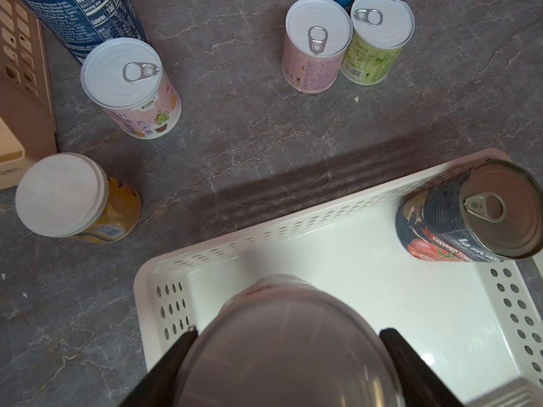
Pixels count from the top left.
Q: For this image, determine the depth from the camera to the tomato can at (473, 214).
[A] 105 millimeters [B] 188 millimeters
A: B
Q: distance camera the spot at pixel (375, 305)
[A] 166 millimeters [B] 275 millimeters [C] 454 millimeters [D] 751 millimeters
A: B
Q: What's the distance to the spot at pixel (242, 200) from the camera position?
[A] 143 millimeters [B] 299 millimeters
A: B
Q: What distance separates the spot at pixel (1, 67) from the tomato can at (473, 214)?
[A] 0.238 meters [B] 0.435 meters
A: B
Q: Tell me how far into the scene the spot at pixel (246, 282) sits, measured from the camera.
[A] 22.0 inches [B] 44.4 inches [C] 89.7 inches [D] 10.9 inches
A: D
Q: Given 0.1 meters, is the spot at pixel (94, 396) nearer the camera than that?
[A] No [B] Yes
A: A
